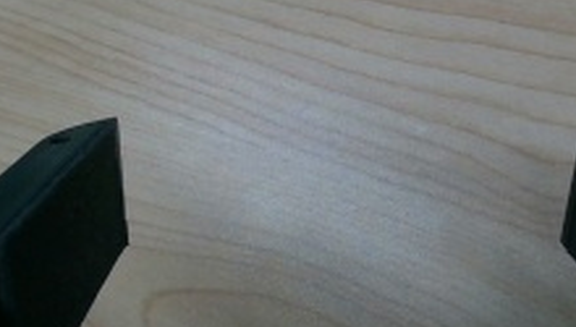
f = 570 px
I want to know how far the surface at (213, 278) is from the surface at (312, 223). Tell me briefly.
Somewhere around 2.4 centimetres.
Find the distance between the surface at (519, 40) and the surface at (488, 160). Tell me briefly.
Somewhere around 3.7 centimetres.
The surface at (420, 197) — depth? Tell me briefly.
The surface at (420, 197) sits about 12.4 centimetres away.
